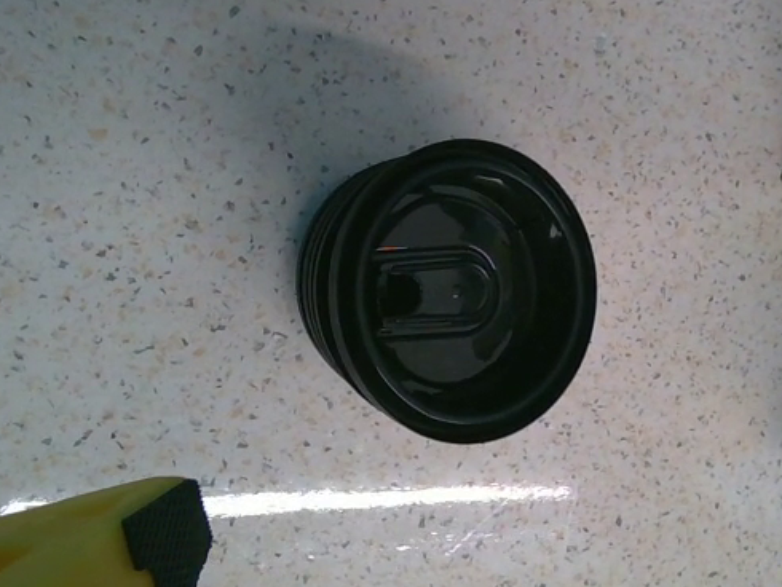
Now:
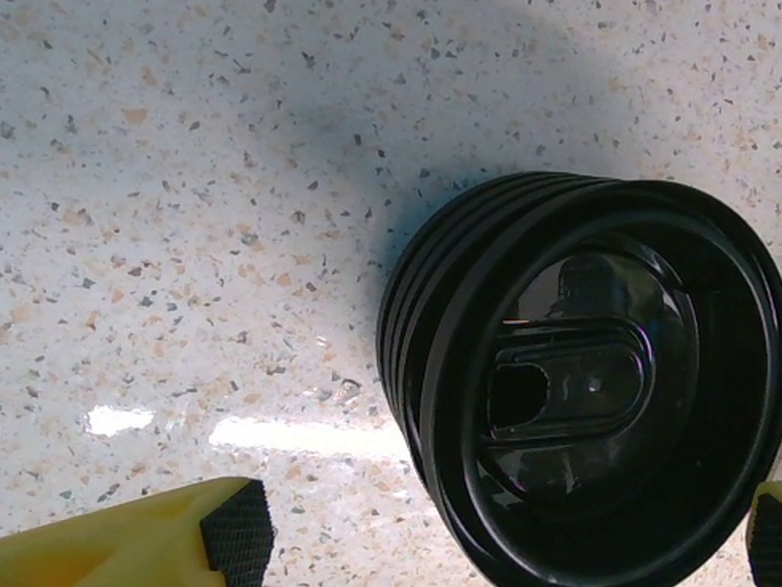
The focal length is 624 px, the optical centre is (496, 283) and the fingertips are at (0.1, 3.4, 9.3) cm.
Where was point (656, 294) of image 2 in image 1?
[494, 230]
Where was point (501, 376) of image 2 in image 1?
[385, 283]
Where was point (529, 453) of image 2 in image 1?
[418, 345]
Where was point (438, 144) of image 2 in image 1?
[332, 146]
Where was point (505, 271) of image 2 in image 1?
[374, 203]
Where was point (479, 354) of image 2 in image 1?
[367, 262]
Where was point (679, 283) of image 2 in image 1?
[512, 222]
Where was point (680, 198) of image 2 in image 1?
[495, 153]
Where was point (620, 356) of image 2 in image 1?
[471, 271]
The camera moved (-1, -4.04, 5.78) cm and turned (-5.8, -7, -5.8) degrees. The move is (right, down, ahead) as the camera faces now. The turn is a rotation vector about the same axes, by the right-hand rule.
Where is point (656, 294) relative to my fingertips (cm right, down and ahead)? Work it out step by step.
Same point in image 1: (494, 230)
Lens distortion: small
Corrected for the turn = (494, 230) rotated by (5.8, 7, 5.8) degrees = (580, 169)
Parallax in y = 169 - 294 = -125 px
Pixels from centre = 169 - 283 = -114 px
Depth = (focal length * move down - pixels from centre * move ahead) / parallax = (624 * (-4.04) - (-114) * 5.78) / (-125) = (-2520.96 - (-658.92)) / (-125) = -1862.04 / (-125) = 14.9 cm
Right of the camera = (x - centre x) * depth / focal length = (656 - 496) * 14.9 / 624 = 3.8 cm
Down from the camera = (y - centre y) * depth / focal length = (294 - 283) * 14.9 / 624 = 0.3 cm
Offset = (right, down, depth) - fingertips = (3.8, 0.3, 14.9) - (0.1, 3.4, 9.3) = (3.7, -3.1, 5.6) cm
Between the fingers? no
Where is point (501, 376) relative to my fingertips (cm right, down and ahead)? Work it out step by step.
Same point in image 1: (385, 283)
Lens distortion: small
Corrected for the turn = (385, 283) rotated by (5.8, 7, 5.8) degrees = (466, 213)
Parallax in y = 213 - 376 = -163 px
Pixels from centre = 213 - 283 = -70 px
Depth = (focal length * move down - pixels from centre * move ahead) / parallax = (624 * (-4.04) - (-70) * 5.78) / (-163) = (-2520.96 - (-404.6)) / (-163) = -2116.36 / (-163) = 13.0 cm
Right of the camera = (x - centre x) * depth / focal length = (501 - 496) * 13.0 / 624 = 0.1 cm
Down from the camera = (y - centre y) * depth / focal length = (376 - 283) * 13.0 / 624 = 1.9 cm
Offset = (right, down, depth) - fingertips = (0.1, 1.9, 13.0) - (0.1, 3.4, 9.3) = (0.0, -1.5, 3.7) cm
Between the fingers? no
